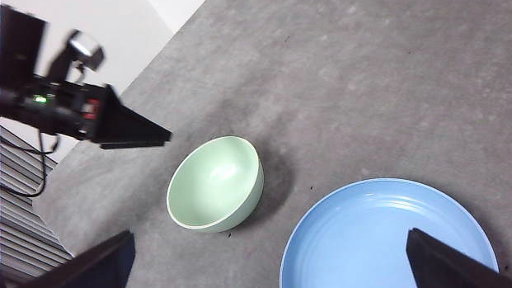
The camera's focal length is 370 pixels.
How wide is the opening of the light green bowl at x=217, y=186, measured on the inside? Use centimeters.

Approx. 13.2 cm

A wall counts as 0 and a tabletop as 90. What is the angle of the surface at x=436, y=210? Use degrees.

Approx. 55 degrees

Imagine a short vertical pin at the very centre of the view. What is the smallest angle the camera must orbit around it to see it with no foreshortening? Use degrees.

Approx. 43 degrees

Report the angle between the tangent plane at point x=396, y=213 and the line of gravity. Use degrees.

Approx. 85 degrees

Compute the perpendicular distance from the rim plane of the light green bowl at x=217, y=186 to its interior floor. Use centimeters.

Approx. 4.9 cm

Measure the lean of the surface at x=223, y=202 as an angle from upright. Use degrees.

Approx. 88 degrees

